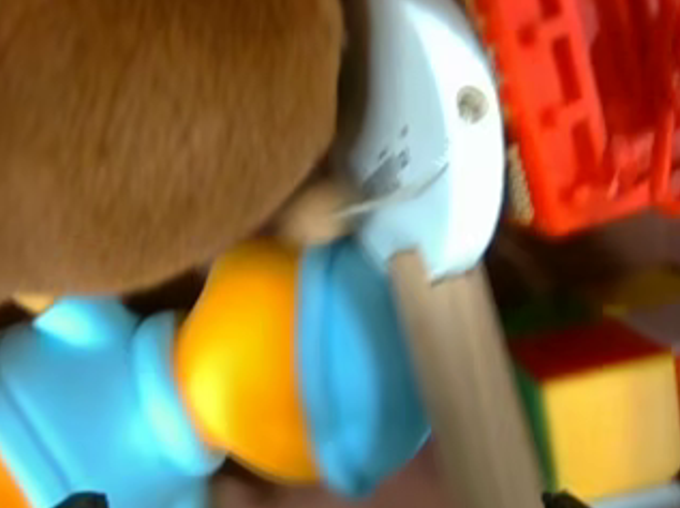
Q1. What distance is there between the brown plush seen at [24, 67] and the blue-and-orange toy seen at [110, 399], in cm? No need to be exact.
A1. roughly 7 cm

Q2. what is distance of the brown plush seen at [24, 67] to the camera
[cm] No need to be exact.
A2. About 7 cm.

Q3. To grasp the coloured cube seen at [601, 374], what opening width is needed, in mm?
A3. I'd estimate 24 mm.

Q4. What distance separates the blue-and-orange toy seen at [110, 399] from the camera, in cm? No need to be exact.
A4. The camera is 13 cm from the blue-and-orange toy seen at [110, 399].

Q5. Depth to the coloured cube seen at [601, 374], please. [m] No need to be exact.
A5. Roughly 0.12 m.

